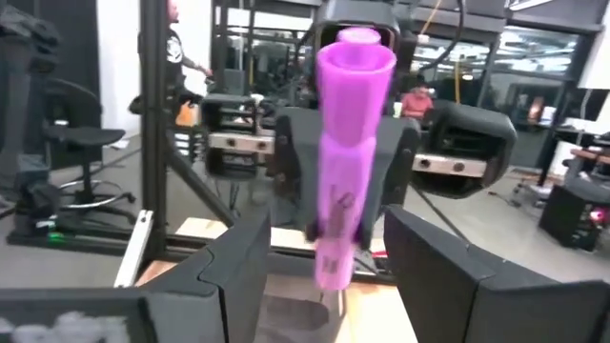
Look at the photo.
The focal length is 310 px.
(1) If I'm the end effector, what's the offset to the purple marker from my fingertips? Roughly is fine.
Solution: Right by 0 cm, up by 2 cm and forward by 0 cm
